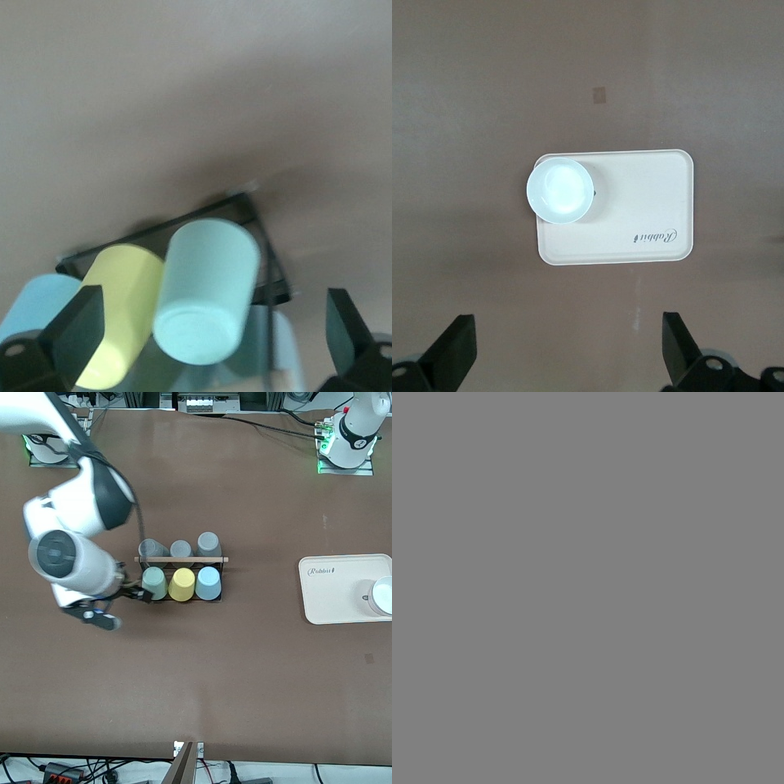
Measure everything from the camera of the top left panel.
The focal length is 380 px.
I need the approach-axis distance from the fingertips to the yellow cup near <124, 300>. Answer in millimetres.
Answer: 109 millimetres.
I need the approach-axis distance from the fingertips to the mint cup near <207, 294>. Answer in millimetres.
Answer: 77 millimetres.
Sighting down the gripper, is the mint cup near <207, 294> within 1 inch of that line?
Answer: No.
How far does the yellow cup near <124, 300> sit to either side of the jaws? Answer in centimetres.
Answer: 7.6 centimetres to the left.
